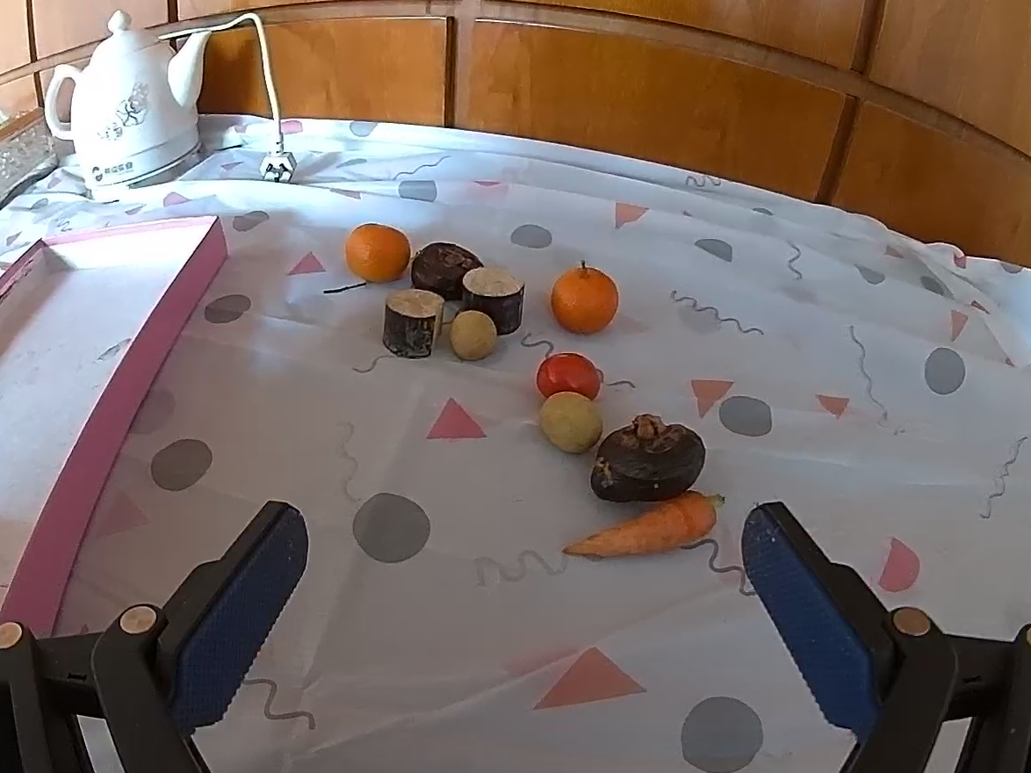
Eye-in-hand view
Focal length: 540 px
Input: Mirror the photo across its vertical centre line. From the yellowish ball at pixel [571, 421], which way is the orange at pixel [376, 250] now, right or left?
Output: right
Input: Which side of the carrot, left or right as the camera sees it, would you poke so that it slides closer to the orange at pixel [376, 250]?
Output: right
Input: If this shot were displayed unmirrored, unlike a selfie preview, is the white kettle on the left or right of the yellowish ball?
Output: left
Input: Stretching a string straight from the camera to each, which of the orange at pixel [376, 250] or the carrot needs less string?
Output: the carrot
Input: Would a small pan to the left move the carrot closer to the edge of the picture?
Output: yes
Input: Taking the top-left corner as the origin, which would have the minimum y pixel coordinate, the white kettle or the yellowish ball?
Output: the white kettle
